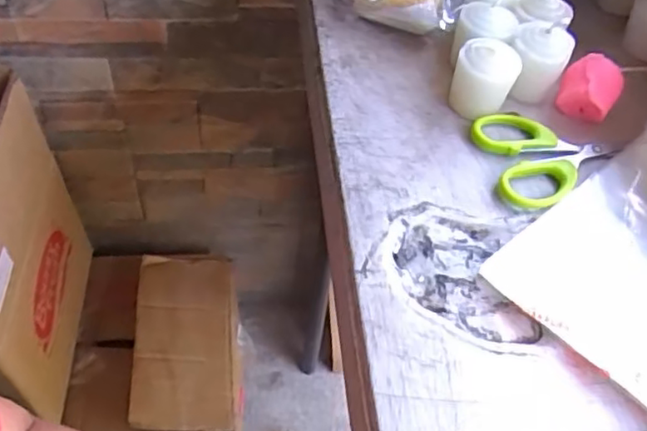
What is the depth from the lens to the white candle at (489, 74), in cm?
40.1
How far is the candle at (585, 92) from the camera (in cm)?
40.3
